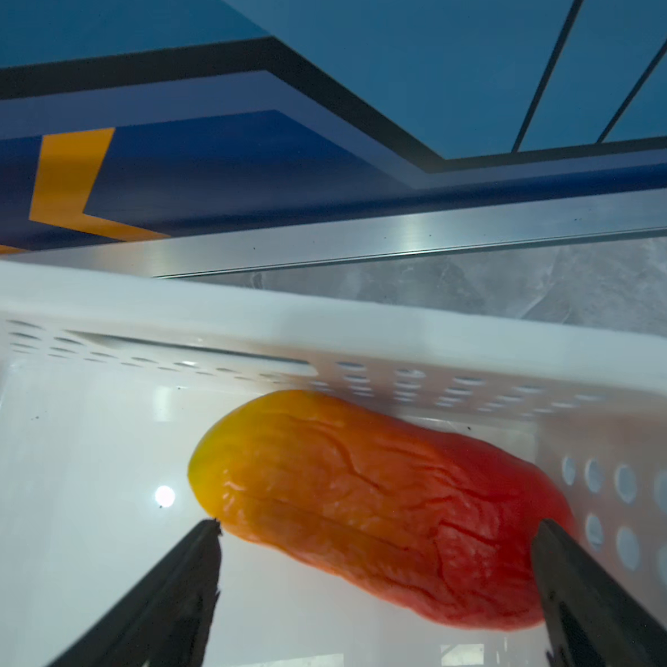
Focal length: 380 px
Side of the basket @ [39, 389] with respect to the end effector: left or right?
left
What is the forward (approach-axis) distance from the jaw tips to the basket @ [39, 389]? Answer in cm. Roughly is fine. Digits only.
7
